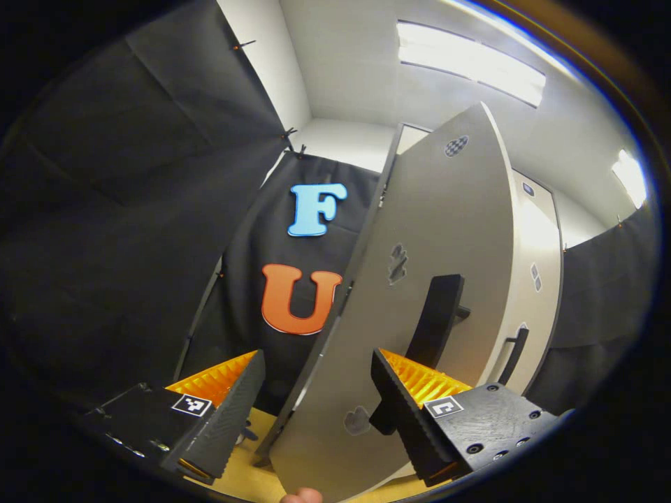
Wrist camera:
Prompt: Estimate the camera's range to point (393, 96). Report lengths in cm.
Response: 143.1

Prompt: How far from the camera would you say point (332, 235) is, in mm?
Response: 899

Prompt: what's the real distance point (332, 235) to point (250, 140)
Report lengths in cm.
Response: 55.2

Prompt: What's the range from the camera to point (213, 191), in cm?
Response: 65.0

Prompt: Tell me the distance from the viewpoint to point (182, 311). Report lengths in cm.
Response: 63.2

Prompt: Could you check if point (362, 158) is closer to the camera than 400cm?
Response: Yes.

